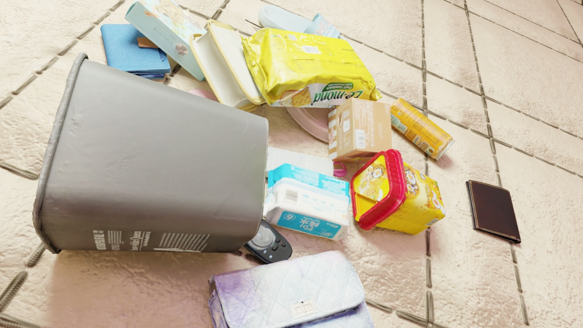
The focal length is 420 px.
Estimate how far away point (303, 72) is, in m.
0.732
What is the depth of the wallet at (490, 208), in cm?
81.7
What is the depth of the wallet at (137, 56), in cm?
76.4
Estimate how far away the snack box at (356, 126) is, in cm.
74.6
